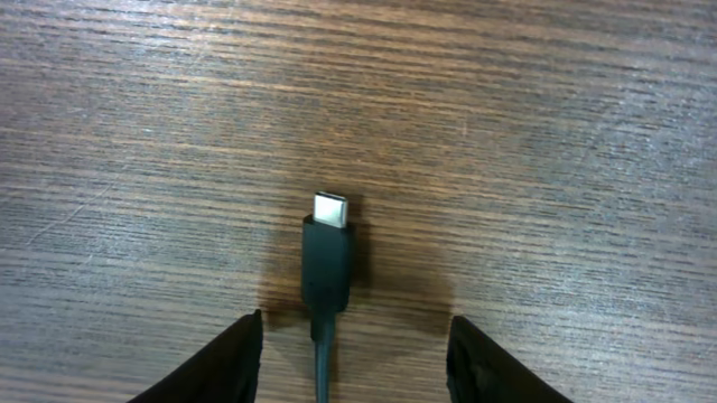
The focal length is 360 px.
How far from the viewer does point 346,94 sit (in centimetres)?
7.5

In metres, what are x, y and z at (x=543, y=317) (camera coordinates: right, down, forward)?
(0.050, 0.031, 0.095)

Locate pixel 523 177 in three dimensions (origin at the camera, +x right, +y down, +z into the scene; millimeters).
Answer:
(37, -5, 80)

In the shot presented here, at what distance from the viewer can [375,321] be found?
0.320ft

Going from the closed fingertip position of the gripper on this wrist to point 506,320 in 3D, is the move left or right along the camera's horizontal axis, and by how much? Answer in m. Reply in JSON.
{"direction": "right", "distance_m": 0.040}

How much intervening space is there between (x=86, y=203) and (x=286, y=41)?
0.206 feet

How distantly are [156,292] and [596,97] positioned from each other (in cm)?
11.5

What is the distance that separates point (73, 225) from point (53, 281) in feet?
0.067

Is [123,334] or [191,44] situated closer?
[191,44]

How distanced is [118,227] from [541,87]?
0.336 feet

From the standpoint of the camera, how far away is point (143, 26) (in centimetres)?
7.2

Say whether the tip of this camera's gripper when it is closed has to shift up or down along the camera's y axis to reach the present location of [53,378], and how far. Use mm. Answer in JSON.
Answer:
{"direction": "down", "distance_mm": 20}

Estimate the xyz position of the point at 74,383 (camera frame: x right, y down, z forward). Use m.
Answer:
(-0.087, 0.057, 0.112)

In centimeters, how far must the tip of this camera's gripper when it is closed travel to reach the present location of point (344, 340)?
0.8

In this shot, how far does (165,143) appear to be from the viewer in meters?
0.081

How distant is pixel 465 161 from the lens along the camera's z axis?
3.14 inches

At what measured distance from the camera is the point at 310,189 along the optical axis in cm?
8.4

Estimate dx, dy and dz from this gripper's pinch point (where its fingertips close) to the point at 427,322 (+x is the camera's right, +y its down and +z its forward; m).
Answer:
(0.020, -0.002, 0.002)

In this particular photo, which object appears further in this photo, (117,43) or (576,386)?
(576,386)

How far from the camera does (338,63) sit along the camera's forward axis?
0.073 metres

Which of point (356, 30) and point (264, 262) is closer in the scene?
point (356, 30)

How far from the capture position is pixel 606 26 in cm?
6.8

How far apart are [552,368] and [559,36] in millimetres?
87

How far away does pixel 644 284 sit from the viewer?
0.090m

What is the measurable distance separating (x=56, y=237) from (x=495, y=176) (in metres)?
0.109
